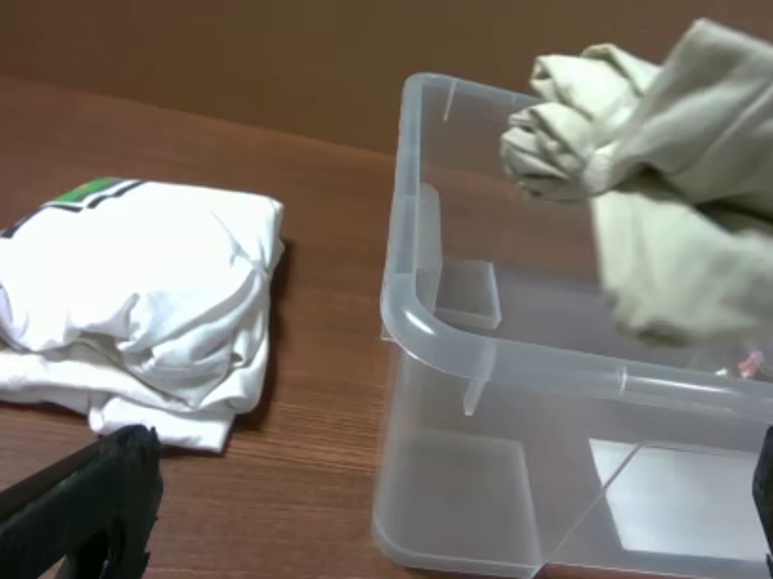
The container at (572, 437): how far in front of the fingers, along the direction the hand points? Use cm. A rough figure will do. Approximately 11 cm.
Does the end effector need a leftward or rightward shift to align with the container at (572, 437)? It's right for the container at (572, 437).
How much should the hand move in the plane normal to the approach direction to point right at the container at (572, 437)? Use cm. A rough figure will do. The sideways and vertical offset from the gripper's axis to the container at (572, 437) is 4 cm to the right and 10 cm down.
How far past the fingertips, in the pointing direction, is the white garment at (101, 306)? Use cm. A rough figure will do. Roughly 16 cm ahead of the tips.
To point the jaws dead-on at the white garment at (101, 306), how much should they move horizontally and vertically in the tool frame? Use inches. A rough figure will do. You'd move 6 in to the left and 3 in down.
